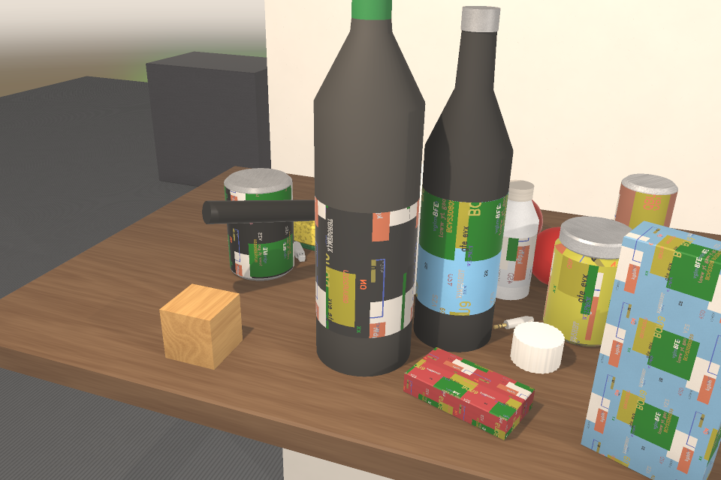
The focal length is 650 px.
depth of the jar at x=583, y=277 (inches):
23
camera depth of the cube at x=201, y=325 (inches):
22
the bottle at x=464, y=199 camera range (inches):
21
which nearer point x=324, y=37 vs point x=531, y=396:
point x=531, y=396
